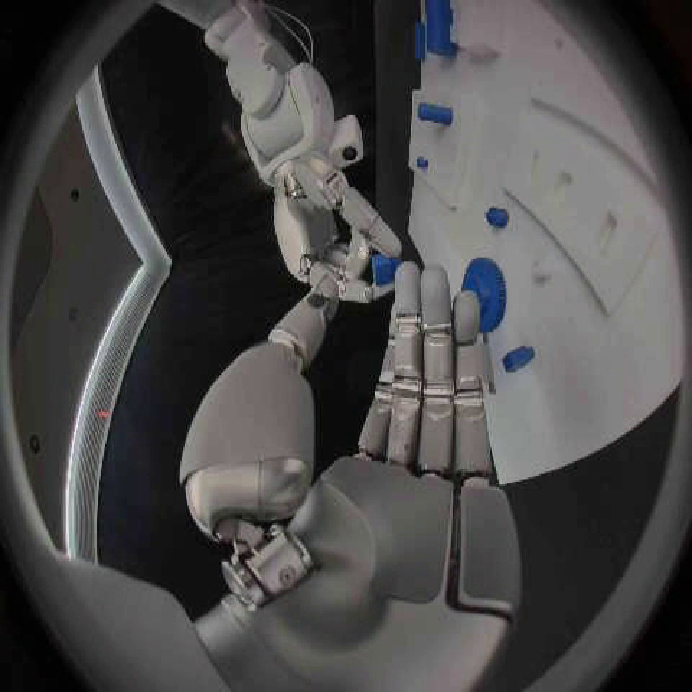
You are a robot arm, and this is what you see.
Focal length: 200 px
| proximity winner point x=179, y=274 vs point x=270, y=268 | point x=270, y=268 |
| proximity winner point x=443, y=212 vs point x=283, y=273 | point x=443, y=212 |
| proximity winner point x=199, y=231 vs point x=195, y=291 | point x=195, y=291 |
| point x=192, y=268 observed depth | 124.7 cm |
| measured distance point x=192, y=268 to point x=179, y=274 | 17.9 cm |
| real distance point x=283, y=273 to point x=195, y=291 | 71.2 cm |
